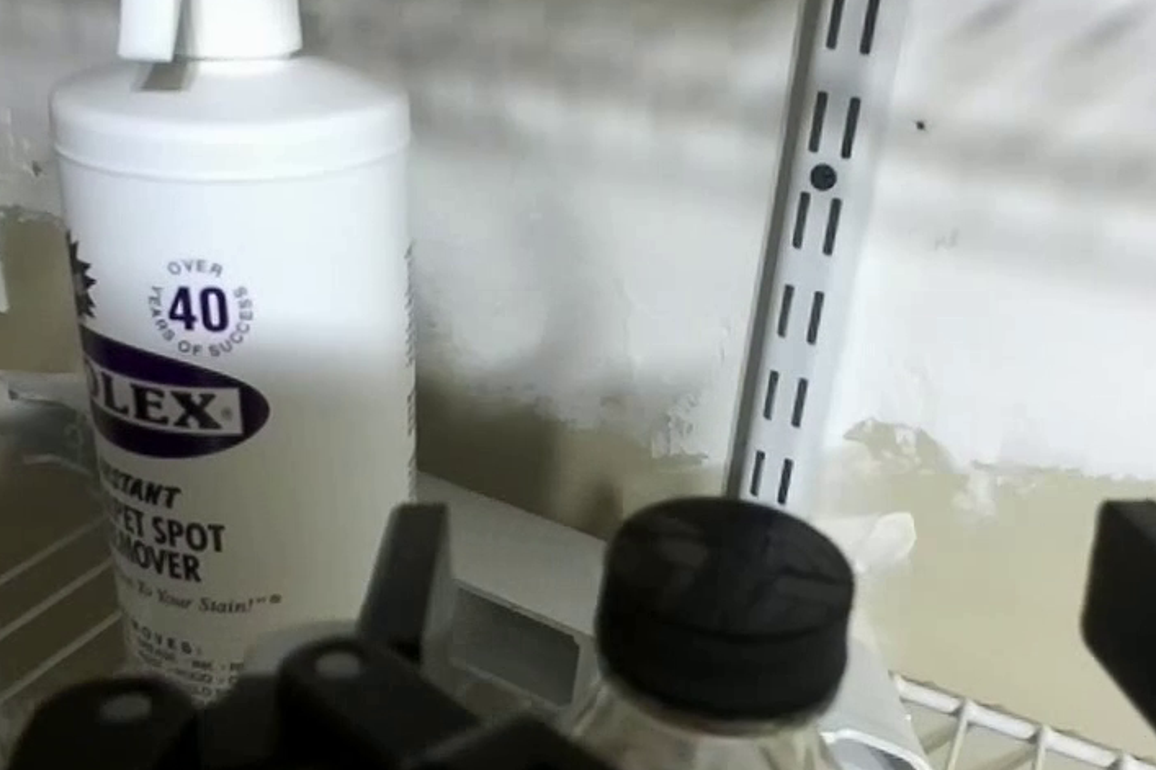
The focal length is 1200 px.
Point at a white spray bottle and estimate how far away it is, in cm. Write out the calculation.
Location: (250, 283)
Opposite edges: (70, 248), (407, 241)
Apparent size = sqrt((407 - 70)^2 + (248 - 241)^2) = 337 px
True size ≈ 7.4 cm
Distance from the camera = focal length * true size / apparent size = 1200 * 7.4 / 337 = 26.4 cm
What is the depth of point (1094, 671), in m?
0.425
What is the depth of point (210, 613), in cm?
29.3
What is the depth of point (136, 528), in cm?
29.0
